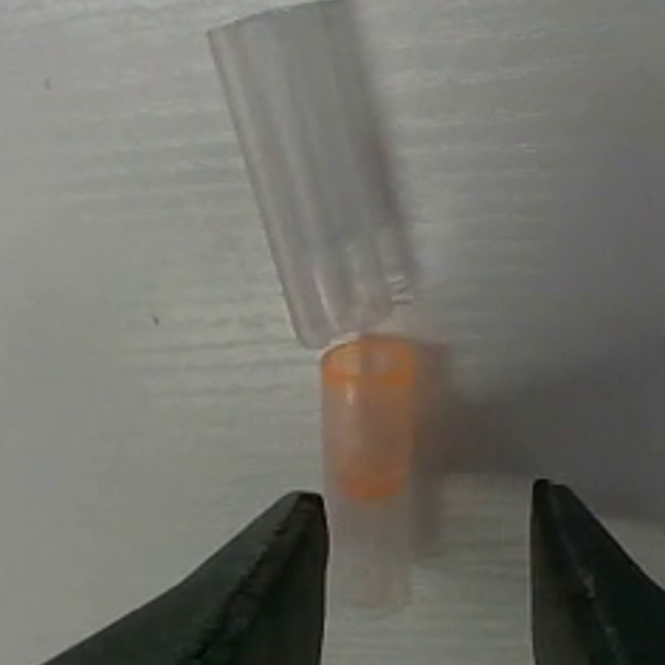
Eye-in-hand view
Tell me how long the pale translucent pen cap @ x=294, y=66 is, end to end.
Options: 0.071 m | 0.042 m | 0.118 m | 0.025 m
0.042 m
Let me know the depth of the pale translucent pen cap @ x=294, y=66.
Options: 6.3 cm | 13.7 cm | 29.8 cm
13.7 cm
